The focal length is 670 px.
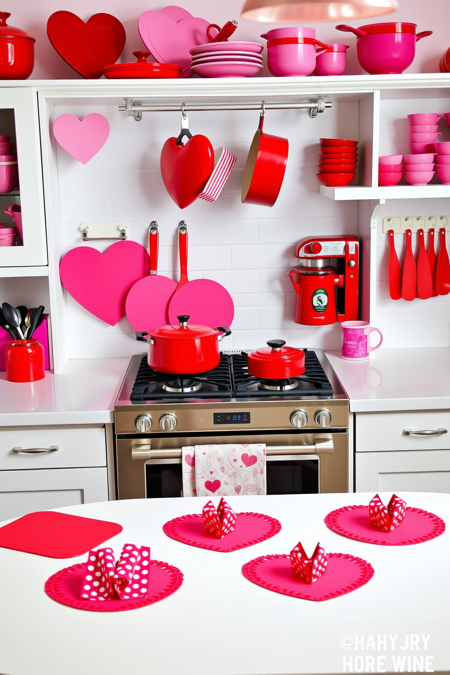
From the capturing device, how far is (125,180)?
2.77 metres

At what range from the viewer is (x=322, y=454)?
2277 mm

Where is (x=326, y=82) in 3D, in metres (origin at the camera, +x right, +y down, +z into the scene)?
(0.37, -0.93, 2.44)

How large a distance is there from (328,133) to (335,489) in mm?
1441

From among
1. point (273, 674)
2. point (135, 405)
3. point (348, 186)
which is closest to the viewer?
point (273, 674)

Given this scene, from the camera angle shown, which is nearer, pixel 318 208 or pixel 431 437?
pixel 431 437

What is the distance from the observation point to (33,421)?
88.2 inches

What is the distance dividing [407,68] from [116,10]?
1158mm

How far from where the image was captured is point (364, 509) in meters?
1.52

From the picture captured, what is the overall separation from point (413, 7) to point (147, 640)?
2.57 meters

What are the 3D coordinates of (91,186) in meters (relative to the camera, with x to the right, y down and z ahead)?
(-0.55, -0.62, 2.77)

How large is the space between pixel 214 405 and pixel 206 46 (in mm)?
1272

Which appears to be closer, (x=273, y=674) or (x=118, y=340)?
(x=273, y=674)

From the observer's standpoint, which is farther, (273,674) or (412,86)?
(412,86)

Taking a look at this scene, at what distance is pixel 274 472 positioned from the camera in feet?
7.54

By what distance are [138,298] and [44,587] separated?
5.57 feet

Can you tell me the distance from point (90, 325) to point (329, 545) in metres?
1.78

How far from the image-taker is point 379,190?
250 centimetres

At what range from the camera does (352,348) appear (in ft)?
9.00

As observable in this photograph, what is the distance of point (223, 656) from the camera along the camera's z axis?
1.04m

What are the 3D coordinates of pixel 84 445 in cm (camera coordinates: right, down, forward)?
(-48, 37, 228)

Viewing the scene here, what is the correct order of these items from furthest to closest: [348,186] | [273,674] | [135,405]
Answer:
[348,186] → [135,405] → [273,674]

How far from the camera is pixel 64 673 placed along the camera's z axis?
102 cm
